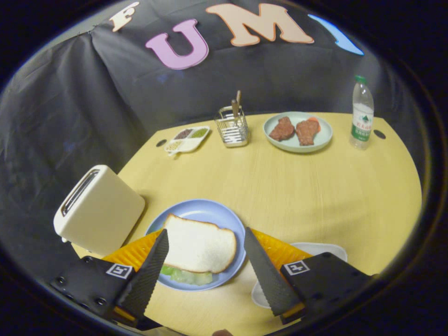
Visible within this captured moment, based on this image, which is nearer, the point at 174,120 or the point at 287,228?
the point at 287,228

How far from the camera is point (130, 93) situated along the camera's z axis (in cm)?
63.4

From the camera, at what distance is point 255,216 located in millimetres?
270

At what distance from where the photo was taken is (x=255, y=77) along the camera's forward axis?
0.503m

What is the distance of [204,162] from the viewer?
1.427 ft

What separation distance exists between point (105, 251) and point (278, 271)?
368mm

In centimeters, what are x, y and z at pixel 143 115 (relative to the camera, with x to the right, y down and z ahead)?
(-45.3, -35.9, 74.6)

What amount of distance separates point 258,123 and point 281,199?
0.366 meters

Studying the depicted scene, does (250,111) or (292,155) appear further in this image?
(250,111)

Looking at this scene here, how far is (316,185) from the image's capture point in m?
0.277

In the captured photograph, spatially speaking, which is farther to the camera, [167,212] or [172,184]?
[172,184]

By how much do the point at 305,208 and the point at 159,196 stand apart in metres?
0.350

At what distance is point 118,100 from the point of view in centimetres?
65.1

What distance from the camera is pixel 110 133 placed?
660mm

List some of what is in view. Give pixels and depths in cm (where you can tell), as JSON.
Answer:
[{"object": "wire utensil holder", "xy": [232, 125]}, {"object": "wooden table", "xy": [302, 196], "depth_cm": 27.0}, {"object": "cream toaster", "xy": [98, 211], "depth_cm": 22.2}, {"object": "white tray", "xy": [319, 249], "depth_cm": 17.2}, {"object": "water bottle", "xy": [361, 113]}, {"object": "blue plate", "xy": [204, 213], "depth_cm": 28.9}]

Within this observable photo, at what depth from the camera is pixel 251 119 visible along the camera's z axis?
57.6 cm

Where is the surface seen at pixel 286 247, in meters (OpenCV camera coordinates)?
(0.052, 0.071, 0.098)

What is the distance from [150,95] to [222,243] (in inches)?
31.80
